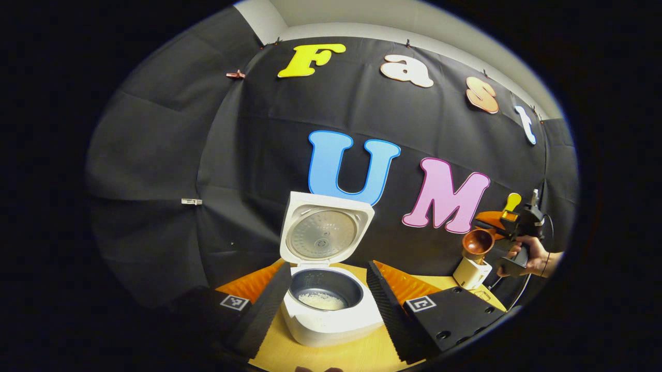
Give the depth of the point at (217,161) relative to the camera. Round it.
Approximately 24 in.
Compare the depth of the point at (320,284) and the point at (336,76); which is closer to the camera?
The point at (320,284), it seems.
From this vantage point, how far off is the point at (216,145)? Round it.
23 in.
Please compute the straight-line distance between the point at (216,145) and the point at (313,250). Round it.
Best guess: 25 in.
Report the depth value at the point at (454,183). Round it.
I'd estimate 20 in.
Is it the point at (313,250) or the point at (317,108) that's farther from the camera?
The farther one is the point at (317,108).
